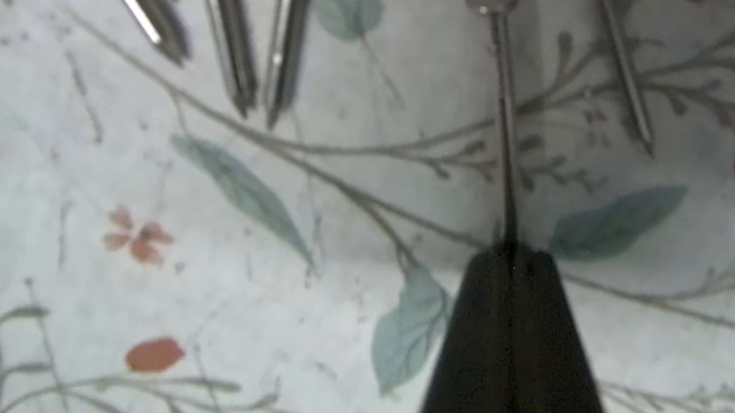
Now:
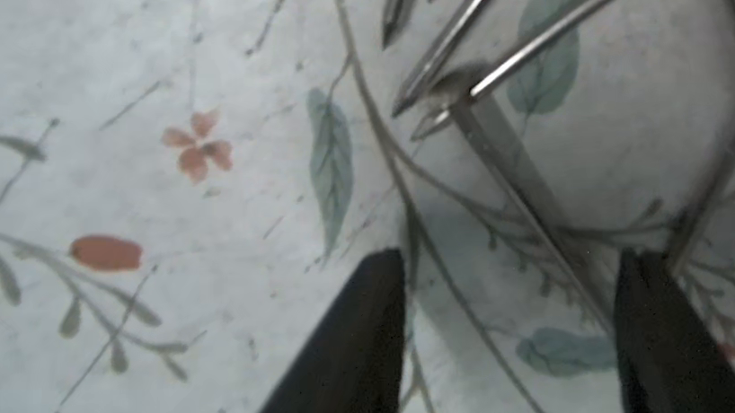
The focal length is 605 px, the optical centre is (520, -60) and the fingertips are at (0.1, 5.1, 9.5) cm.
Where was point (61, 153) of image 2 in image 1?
[54, 300]
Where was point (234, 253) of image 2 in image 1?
[240, 304]
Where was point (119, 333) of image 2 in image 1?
[220, 409]
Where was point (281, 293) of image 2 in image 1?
[306, 314]
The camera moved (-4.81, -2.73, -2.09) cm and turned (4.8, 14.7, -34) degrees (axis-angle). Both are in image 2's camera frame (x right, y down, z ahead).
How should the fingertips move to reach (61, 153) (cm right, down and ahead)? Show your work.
Same point in image 1: (54, 300)
Lens distortion: small
With the camera's turn undone = (54, 300) rotated by (-4.8, -14.7, 34) degrees = (-504, -6)
Disparity in x = -504 - 61 = -565 px
Pixels from centre = -504 - 520 = -1024 px
Depth = (focal length * move right - pixels from centre * move ahead) / disparity = (605 * (-4.81) - (-1024) * (-2.09)) / (-565) = (-2910.05 - 2140.16) / (-565) = -5050.21 / (-565) = 8.9 cm
Right of the camera: about -6.8 cm
Down from the camera: about 2.9 cm
From the fingertips = (right, down, depth) - fingertips = (-6.8, 2.9, 8.9) - (0.1, 5.1, 9.5) = (-6.9, -2.2, -0.6) cm
If I closed now, would that point be between the fingertips? no
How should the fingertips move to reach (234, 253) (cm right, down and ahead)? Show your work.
Same point in image 1: (240, 304)
Lens distortion: small
With the camera's turn undone = (240, 304) rotated by (-4.8, -14.7, 34) degrees = (-229, 129)
Disparity in x = -229 - 234 = -463 px
Pixels from centre = -229 - 520 = -749 px
Depth = (focal length * move right - pixels from centre * move ahead) / disparity = (605 * (-4.81) - (-749) * (-2.09)) / (-463) = (-2910.05 - 1565.41) / (-463) = -4475.46 / (-463) = 9.7 cm
Right of the camera: about -4.6 cm
Down from the camera: about 4.7 cm
From the fingertips = (right, down, depth) - fingertips = (-4.6, 4.7, 9.7) - (0.1, 5.1, 9.5) = (-4.7, -0.4, 0.2) cm
If I closed now, would that point be between the fingertips? maybe
